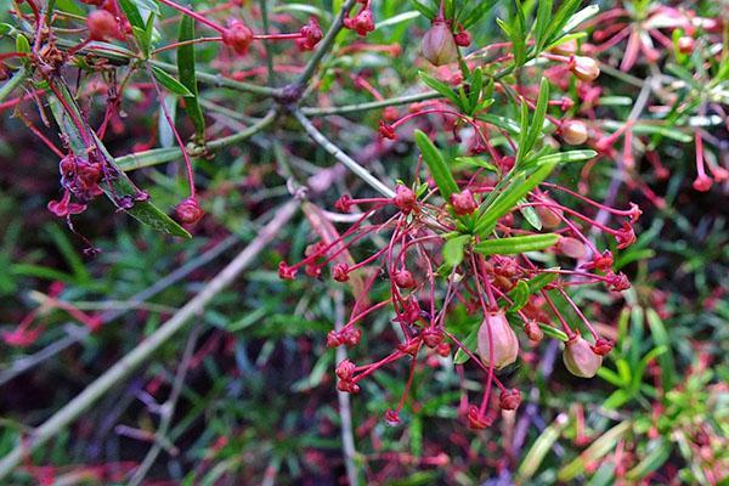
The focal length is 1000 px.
The green stem at <176, 152> is how far from the green leaf at <119, 175>?
A: 3.0 cm B: 2.0 cm
A: 3.0 cm
The cluster of buds at <467, 286> is how far from the plant branch at <343, 156>?
A: 3.3 cm B: 2.1 cm
A: 3.3 cm
The seed pod at <497, 342> is how far from the dark green leaf at <516, 244>?
A: 1.8 cm B: 6.8 cm C: 3.5 cm
A: 1.8 cm
Pixel <96, 51> is how far from pixel <485, 219>?
A: 11.0 cm B: 7.5 cm
B: 7.5 cm
Pixel <696, 92> is how far from pixel <102, 164>?
A: 7.1 cm B: 14.5 cm
B: 14.5 cm
Who is nearer to the camera, pixel <696, 92> or the green leaf at <119, 175>?
A: the green leaf at <119, 175> B: pixel <696, 92>
A: the green leaf at <119, 175>
